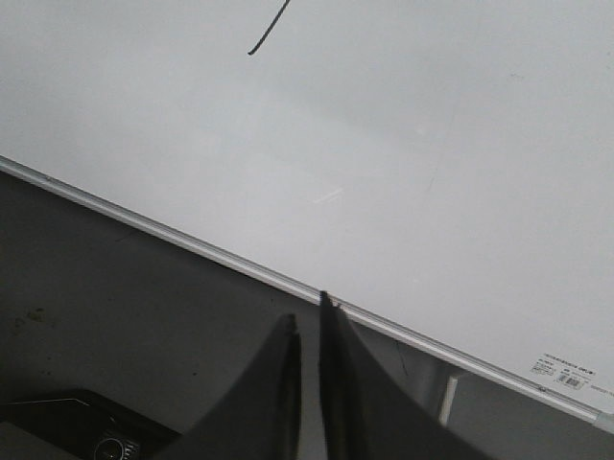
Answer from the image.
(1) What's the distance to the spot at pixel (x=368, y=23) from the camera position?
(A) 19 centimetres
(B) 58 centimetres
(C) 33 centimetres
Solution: (C) 33 centimetres
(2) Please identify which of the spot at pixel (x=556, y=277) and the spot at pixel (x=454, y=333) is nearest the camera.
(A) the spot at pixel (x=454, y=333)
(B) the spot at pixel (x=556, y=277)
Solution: (B) the spot at pixel (x=556, y=277)
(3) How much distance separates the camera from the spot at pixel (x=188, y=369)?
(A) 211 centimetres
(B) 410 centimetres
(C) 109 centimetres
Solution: (C) 109 centimetres
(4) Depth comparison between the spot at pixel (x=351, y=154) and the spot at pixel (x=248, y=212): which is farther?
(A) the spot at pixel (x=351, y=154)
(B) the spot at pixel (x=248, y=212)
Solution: (B) the spot at pixel (x=248, y=212)
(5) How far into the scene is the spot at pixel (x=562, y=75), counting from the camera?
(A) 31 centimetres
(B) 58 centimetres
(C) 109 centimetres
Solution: (A) 31 centimetres
